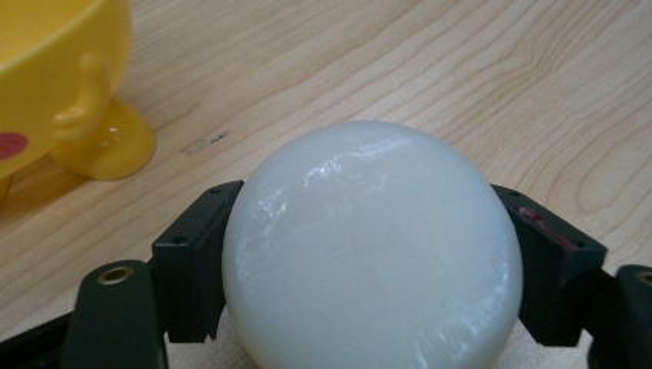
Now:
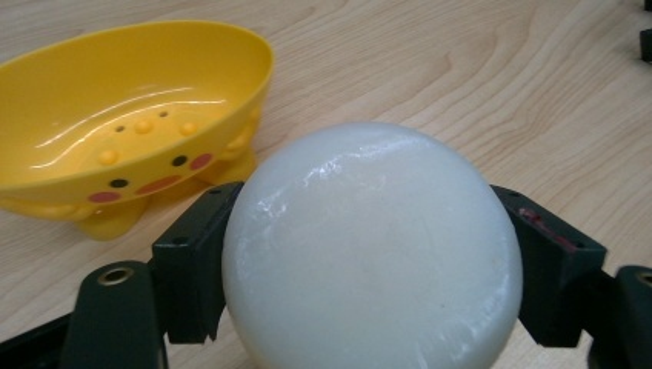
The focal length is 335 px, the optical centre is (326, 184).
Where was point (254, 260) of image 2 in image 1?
moved
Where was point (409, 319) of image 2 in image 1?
moved
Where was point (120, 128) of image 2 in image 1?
out of view
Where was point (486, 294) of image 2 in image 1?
moved
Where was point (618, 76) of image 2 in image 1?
out of view
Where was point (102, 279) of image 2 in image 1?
on the gripper
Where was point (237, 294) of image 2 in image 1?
on the gripper
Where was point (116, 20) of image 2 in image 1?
out of view
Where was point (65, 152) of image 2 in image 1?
out of view
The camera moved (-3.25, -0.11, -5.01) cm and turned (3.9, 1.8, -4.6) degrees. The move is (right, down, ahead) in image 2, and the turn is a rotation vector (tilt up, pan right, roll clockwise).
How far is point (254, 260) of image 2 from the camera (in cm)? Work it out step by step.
Match in image 1: it moved, so can't triangulate
Depth: about 6.9 cm
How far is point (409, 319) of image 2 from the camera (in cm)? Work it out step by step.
Match in image 1: it moved, so can't triangulate
Depth: about 6.2 cm
